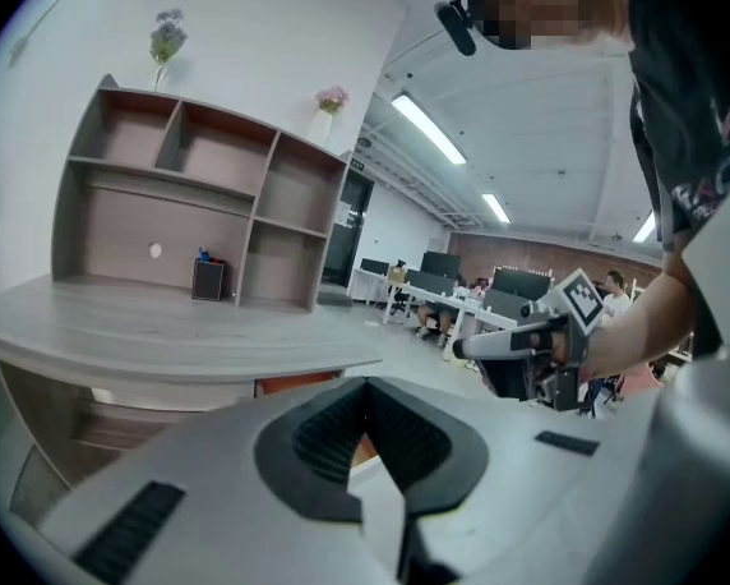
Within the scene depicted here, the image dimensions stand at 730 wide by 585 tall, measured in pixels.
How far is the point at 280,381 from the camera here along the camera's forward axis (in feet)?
0.863

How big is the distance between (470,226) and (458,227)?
248mm

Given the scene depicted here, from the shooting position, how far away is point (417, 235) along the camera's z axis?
3347 mm

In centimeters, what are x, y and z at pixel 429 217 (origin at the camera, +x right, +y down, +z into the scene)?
(121.3, -140.1, 339.2)

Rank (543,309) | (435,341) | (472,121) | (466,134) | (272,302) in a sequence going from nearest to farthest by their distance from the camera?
(543,309) < (272,302) < (472,121) < (466,134) < (435,341)

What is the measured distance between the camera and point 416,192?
2.795m

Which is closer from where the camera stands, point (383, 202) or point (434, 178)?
point (434, 178)

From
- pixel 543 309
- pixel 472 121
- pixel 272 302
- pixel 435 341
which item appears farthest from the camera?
pixel 435 341

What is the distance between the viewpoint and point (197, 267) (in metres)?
0.303

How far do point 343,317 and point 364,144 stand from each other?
180.0 cm

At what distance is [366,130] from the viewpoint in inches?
59.38

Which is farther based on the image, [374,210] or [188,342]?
[374,210]

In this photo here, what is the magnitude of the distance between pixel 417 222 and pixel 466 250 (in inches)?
48.24

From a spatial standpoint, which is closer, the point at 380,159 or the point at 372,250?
the point at 380,159

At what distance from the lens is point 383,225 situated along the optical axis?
9.648 ft

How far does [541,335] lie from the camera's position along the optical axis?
11.0 cm

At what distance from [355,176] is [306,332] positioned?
9.167 feet

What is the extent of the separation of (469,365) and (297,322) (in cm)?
171.0

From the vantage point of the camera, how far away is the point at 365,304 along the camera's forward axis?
9.935 feet

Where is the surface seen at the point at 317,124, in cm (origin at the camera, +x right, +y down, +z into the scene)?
(-11.6, -40.9, 37.3)

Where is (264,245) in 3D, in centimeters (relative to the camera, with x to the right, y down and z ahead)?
(-23.7, -11.0, 42.1)

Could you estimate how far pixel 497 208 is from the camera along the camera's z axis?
2.096m

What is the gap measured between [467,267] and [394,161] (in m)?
2.483
